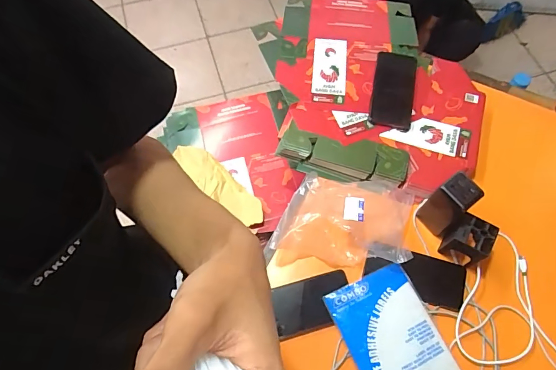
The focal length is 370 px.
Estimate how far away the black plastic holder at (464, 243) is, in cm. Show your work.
Opposite edges: (488, 222), (464, 266)
Actual size parallel to the image plane: about 8.3 cm
Size in pixels = sqrt((488 - 464)^2 + (266 - 222)^2) = 50 px
Distance from the camera = focal length * actual size / size in pixels = 370 * 8.3 / 50 = 61.4 cm
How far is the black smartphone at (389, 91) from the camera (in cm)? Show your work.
Opposite edges: (398, 53), (388, 127)
Actual size parallel to the image plane: about 14.7 cm
Size in pixels = sqrt((398 - 388)^2 + (127 - 53)^2) = 75 px
Distance from the camera = focal length * actual size / size in pixels = 370 * 14.7 / 75 = 72.5 cm
